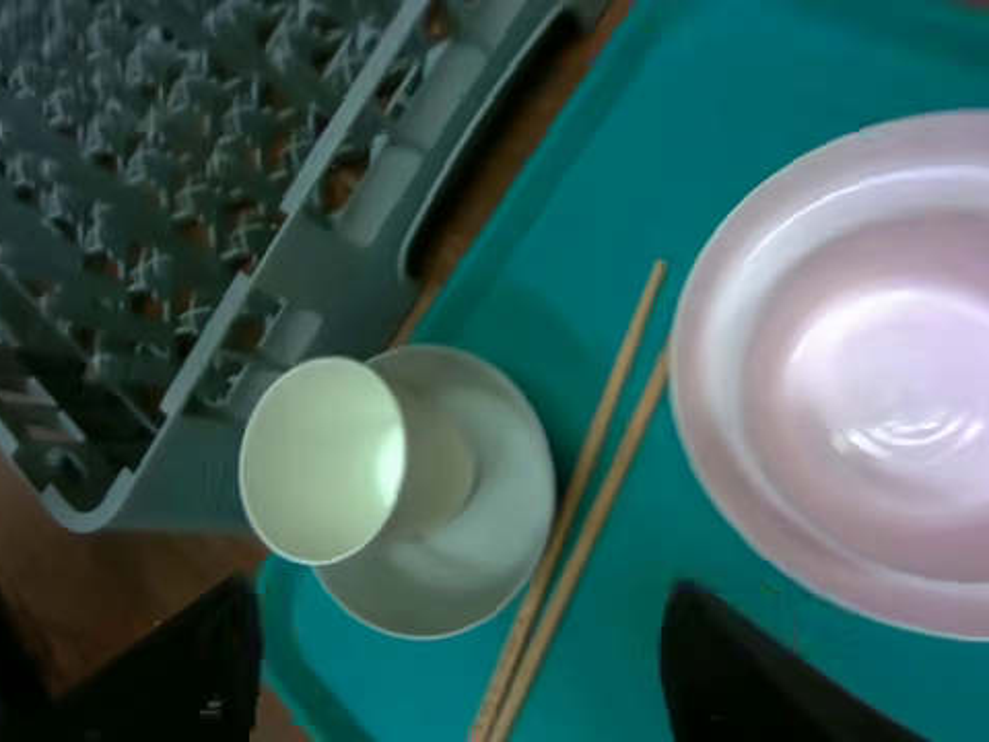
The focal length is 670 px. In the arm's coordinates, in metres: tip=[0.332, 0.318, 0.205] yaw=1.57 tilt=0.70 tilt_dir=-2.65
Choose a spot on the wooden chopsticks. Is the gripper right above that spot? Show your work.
Wooden chopsticks: pixel (598, 495)
Spot straight below the gripper: (640, 532)
Offset right in the image ≈ -0.017 m
Offset up in the image ≈ 0.015 m
Image right, in the arm's axes = (cos(yaw), sin(yaw)) = (cos(1.57), sin(1.57)) = (0.001, 1.000)
Image up, in the arm's axes = (-sin(yaw), cos(yaw)) = (-1.000, 0.001)
Move = offset right * image right + offset up * image up = -0.017 * (0.001, 1.000) + 0.015 * (-1.000, 0.001) = (-0.015, -0.017) m
New position = tip + move = (0.332, 0.318) + (-0.015, -0.017) = (0.317, 0.301) m
Distance to move = sqrt((-0.015)^2 + (-0.017)^2) = 0.023 m
Lined up (within 0.02 m)? 0.023 >= 0.02, so no
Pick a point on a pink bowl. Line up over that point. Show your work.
Pink bowl: pixel (917, 392)
Spot straight below the gripper: (640, 532)
Offset right in the image ≈ 0.103 m
Offset up in the image ≈ 0.053 m
Image right, in the arm's axes = (cos(yaw), sin(yaw)) = (cos(1.57), sin(1.57)) = (0.001, 1.000)
Image up, in the arm's axes = (-sin(yaw), cos(yaw)) = (-1.000, 0.001)
Move = offset right * image right + offset up * image up = 0.103 * (0.001, 1.000) + 0.053 * (-1.000, 0.001) = (-0.053, 0.103) m
New position = tip + move = (0.332, 0.318) + (-0.053, 0.103) = (0.279, 0.421) m
Distance to move = sqrt((-0.053)^2 + 0.103^2) = 0.116 m
Already lined up (within 0.02 m)? 0.116 >= 0.02, so no
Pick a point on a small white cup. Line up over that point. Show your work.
Small white cup: pixel (324, 458)
Spot straight below the gripper: (640, 532)
Offset right in the image ≈ -0.105 m
Offset up in the image ≈ 0.028 m
Image right, in the arm's axes = (cos(yaw), sin(yaw)) = (cos(1.57), sin(1.57)) = (0.001, 1.000)
Image up, in the arm's axes = (-sin(yaw), cos(yaw)) = (-1.000, 0.001)
Move = offset right * image right + offset up * image up = -0.105 * (0.001, 1.000) + 0.028 * (-1.000, 0.001) = (-0.028, -0.105) m
New position = tip + move = (0.332, 0.318) + (-0.028, -0.105) = (0.304, 0.213) m
Distance to move = sqrt((-0.028)^2 + (-0.105)^2) = 0.109 m
Already lined up (within 0.02 m)? 0.109 >= 0.02, so no
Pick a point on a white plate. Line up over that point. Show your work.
White plate: pixel (722, 506)
Spot straight below the gripper: (640, 532)
Offset right in the image ≈ 0.033 m
Offset up in the image ≈ 0.011 m
Image right, in the arm's axes = (cos(yaw), sin(yaw)) = (cos(1.57), sin(1.57)) = (0.001, 1.000)
Image up, in the arm's axes = (-sin(yaw), cos(yaw)) = (-1.000, 0.001)
Move = offset right * image right + offset up * image up = 0.033 * (0.001, 1.000) + 0.011 * (-1.000, 0.001) = (-0.011, 0.033) m
New position = tip + move = (0.332, 0.318) + (-0.011, 0.033) = (0.321, 0.351) m
Distance to move = sqrt((-0.011)^2 + 0.033^2) = 0.035 m
Already lined up (within 0.02 m)? 0.035 >= 0.02, so no
